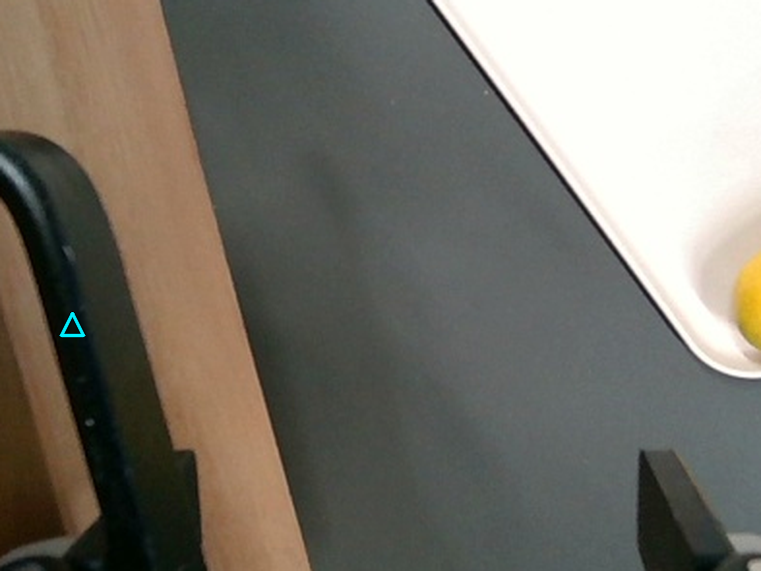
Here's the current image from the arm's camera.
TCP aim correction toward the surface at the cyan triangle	left 4.5 cm, up 4.3 cm
